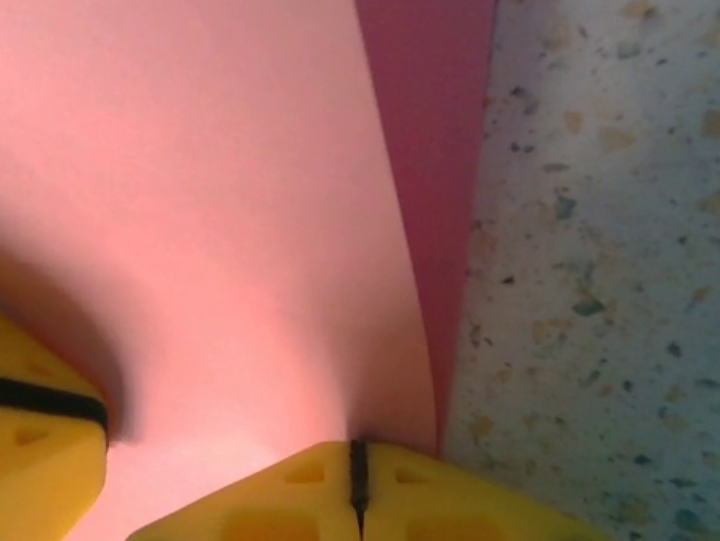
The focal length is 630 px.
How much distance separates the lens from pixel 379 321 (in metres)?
0.083

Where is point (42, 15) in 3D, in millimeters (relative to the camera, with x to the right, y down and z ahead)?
(-43, -35, 83)

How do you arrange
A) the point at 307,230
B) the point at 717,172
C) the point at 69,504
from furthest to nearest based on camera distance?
the point at 69,504, the point at 307,230, the point at 717,172

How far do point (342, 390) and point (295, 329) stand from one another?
1.1 centimetres

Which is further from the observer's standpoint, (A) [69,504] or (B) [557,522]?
(A) [69,504]

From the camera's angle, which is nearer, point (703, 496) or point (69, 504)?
point (703, 496)

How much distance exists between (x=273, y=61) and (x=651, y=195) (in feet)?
0.146

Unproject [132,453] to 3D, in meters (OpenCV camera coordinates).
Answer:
(-0.043, 0.035, 0.121)

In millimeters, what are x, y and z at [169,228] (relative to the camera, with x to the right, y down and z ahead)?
(-28, -6, 91)

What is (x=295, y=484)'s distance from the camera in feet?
0.254

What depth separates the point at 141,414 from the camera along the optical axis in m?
0.115

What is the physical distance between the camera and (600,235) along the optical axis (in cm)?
6.8

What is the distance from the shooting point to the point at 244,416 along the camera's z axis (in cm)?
10.2

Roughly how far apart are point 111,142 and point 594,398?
7.3 cm

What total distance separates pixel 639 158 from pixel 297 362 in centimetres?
5.3

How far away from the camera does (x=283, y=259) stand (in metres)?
0.085

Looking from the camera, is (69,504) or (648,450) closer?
(648,450)

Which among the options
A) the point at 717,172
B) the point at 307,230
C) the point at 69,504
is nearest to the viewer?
the point at 717,172

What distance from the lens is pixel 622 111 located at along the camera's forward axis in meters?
0.063

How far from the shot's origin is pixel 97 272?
10.3 cm

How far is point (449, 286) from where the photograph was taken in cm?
7.8

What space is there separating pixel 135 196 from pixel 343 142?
0.036 meters
